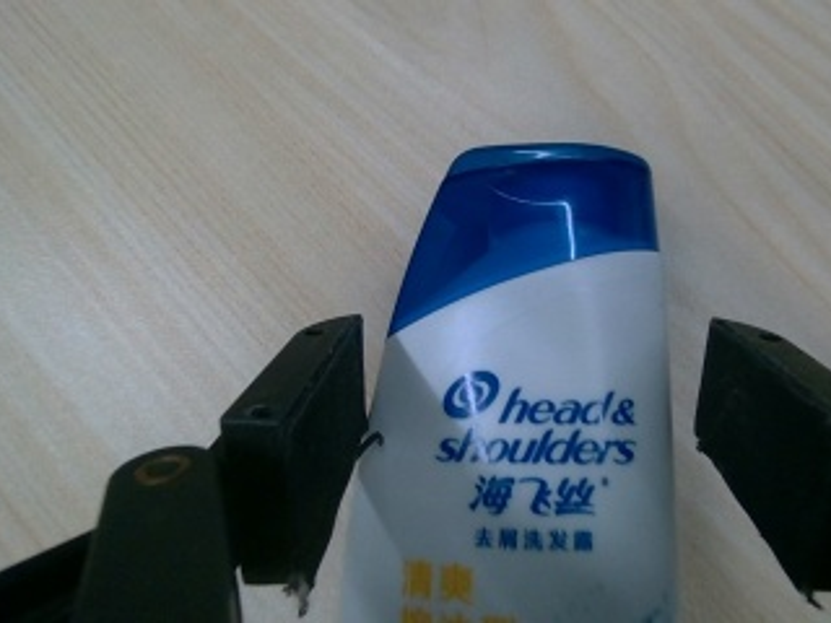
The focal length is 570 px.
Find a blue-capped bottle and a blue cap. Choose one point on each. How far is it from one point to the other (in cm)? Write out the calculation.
Blue-capped bottle: at (510, 525), depth ~ 8.8 cm
Blue cap: at (541, 206), depth ~ 9.9 cm
Gap across the image ~ 5.2 cm
Depth gap = 9.9 - 8.8 = 1.1 cm
Distance = sqrt(gap across the image**2 + depth gap**2) = sqrt(5.2**2 + 1.1**2) = 5.3 cm
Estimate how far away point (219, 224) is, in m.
0.136
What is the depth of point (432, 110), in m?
0.143
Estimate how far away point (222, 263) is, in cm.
13.4
